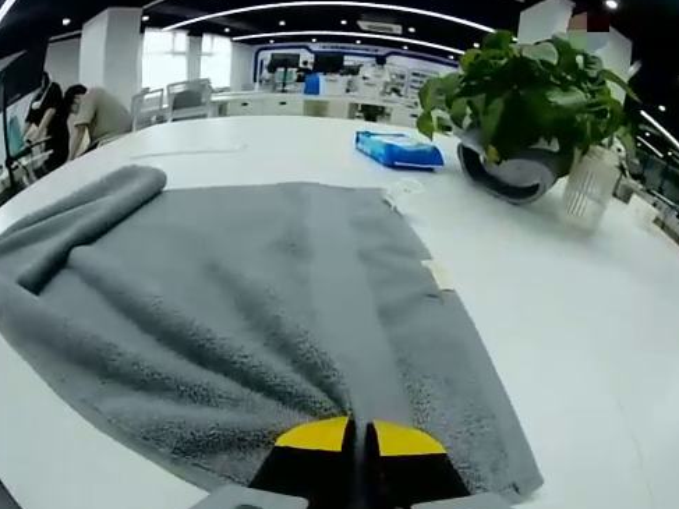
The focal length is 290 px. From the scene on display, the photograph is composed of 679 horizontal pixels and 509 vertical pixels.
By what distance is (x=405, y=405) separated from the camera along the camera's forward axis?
110 mm

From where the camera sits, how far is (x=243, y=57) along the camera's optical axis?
539.5 cm

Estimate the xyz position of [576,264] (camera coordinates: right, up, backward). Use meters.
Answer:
(0.269, -0.004, -0.256)

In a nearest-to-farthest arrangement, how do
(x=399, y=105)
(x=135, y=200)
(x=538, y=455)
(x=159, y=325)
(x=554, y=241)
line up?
1. (x=538, y=455)
2. (x=159, y=325)
3. (x=135, y=200)
4. (x=554, y=241)
5. (x=399, y=105)

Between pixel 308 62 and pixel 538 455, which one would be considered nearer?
pixel 538 455

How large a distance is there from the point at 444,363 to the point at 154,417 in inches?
5.41

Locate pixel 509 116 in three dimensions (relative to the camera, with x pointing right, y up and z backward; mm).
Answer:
(225, 194, -319)

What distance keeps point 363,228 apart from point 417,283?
69 millimetres

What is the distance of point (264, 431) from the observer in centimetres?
9.8

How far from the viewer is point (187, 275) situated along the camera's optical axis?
0.576ft

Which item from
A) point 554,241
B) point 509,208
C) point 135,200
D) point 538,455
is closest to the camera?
point 538,455

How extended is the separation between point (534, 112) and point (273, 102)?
99.49 inches

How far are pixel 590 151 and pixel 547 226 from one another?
144 mm

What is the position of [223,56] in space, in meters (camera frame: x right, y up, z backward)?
(-2.495, 4.293, -4.912)

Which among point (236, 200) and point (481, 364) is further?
point (236, 200)

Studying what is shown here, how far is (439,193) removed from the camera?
383mm

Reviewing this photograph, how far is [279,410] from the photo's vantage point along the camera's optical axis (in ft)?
0.35

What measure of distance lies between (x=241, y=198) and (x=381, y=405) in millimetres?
237

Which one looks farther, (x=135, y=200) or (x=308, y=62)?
(x=308, y=62)

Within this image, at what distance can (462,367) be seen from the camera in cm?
12.8

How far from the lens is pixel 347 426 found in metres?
0.09

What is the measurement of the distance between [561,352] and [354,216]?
19.0 cm

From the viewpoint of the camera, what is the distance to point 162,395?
0.10m
